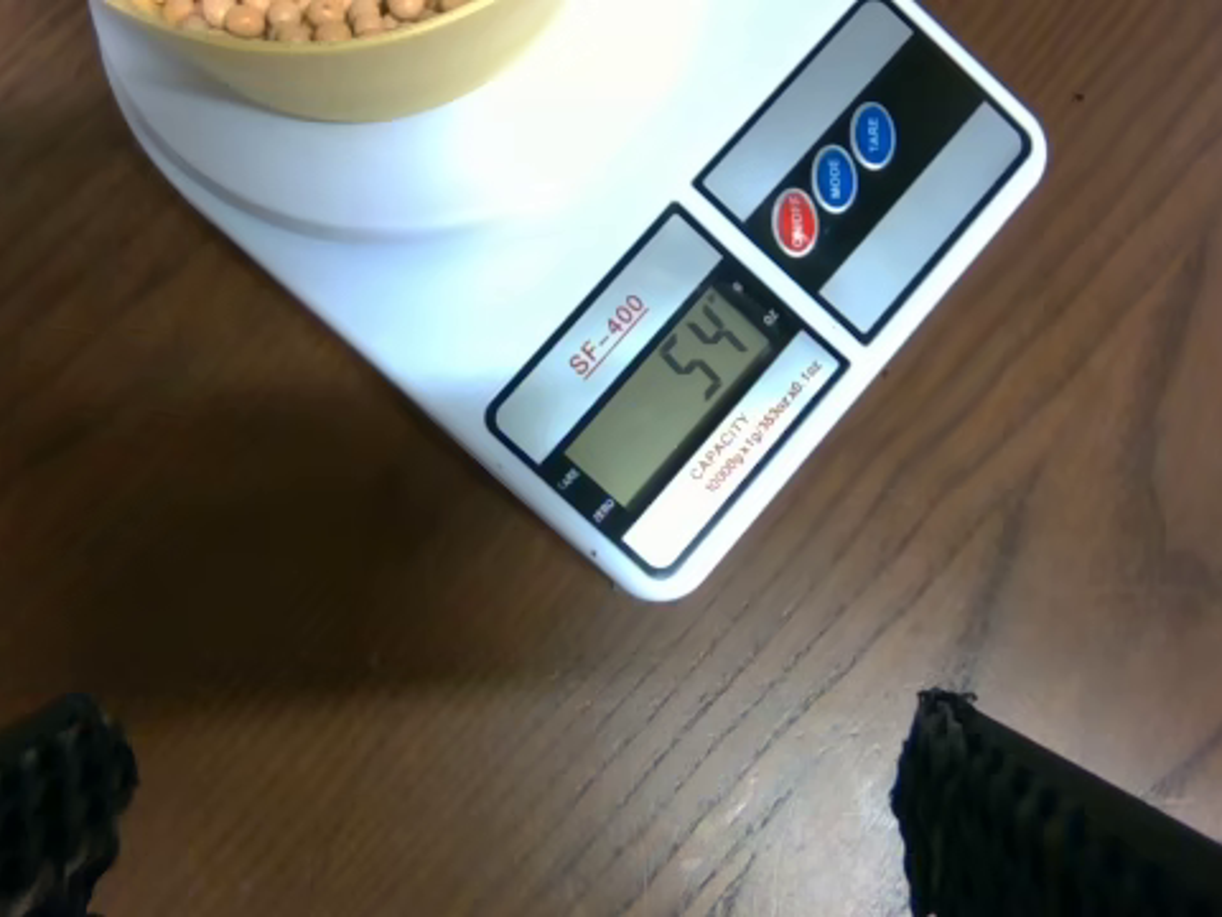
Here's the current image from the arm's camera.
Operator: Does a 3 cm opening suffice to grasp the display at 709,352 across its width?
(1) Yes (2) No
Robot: 1
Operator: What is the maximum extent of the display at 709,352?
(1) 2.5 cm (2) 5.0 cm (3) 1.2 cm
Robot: 2
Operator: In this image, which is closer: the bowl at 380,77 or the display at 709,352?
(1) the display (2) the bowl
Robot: 2
